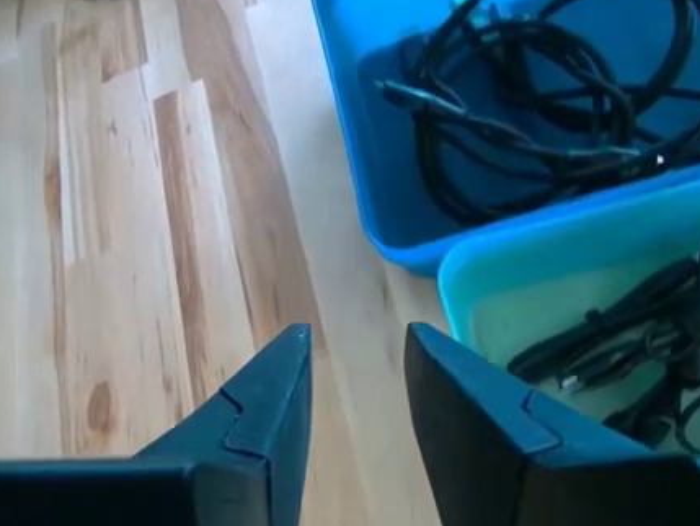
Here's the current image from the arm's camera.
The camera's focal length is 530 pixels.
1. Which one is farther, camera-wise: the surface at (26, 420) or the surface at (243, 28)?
Out of the surface at (26, 420) and the surface at (243, 28), the one further from the camera is the surface at (243, 28).
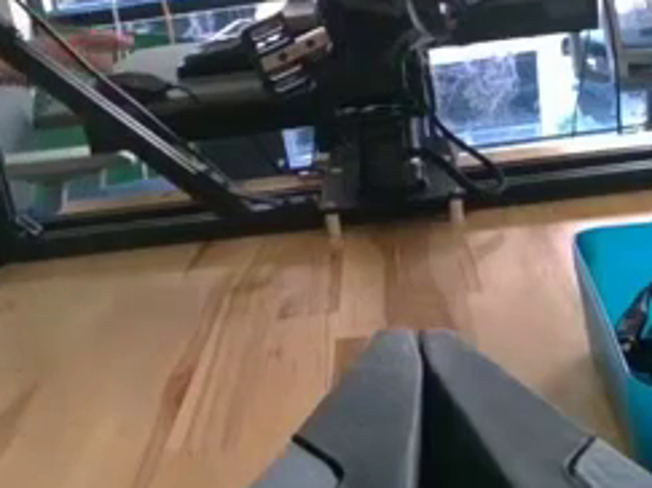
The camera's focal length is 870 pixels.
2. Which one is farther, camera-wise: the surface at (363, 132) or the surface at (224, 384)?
Out of the surface at (363, 132) and the surface at (224, 384), the one further from the camera is the surface at (363, 132).
